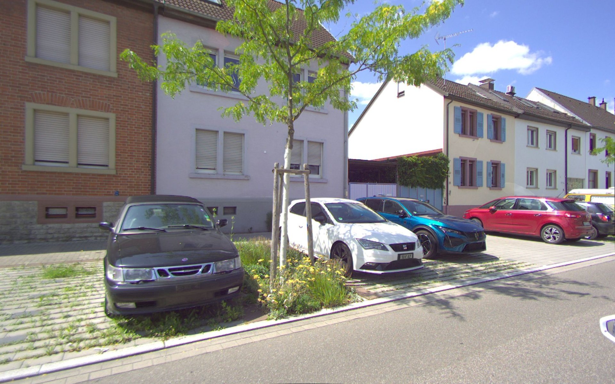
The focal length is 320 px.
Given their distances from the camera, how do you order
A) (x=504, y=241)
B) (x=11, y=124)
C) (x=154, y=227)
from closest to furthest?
1. (x=154, y=227)
2. (x=11, y=124)
3. (x=504, y=241)

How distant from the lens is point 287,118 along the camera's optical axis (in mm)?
5478

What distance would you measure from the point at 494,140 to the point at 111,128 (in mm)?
21059

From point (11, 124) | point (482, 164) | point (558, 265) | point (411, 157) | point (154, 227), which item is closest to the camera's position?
point (154, 227)

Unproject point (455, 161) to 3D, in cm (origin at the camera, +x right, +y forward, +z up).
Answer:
(854, 1846, 188)

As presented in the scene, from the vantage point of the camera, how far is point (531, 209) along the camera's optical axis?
37.9 ft

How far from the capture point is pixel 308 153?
532 inches

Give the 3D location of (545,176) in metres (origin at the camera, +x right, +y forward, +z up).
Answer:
(18.23, 24.40, 1.34)

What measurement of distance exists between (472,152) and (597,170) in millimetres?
18105

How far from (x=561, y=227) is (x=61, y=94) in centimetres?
1633

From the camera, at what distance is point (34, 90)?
346 inches

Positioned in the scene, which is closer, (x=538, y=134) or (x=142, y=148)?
(x=142, y=148)

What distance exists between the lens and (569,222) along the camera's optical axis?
10724mm

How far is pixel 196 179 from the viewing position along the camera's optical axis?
434 inches

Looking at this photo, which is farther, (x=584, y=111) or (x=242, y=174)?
(x=584, y=111)

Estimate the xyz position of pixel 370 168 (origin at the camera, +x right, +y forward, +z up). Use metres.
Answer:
(3.42, 17.83, 1.42)

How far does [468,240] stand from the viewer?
7.63m

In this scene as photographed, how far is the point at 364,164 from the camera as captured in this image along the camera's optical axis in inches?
667

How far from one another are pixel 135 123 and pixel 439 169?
48.6 feet

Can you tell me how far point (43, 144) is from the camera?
9.06m

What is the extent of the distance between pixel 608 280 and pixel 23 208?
45.3 ft

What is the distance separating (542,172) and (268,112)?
26.2 m

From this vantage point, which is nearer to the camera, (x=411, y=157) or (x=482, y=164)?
(x=411, y=157)
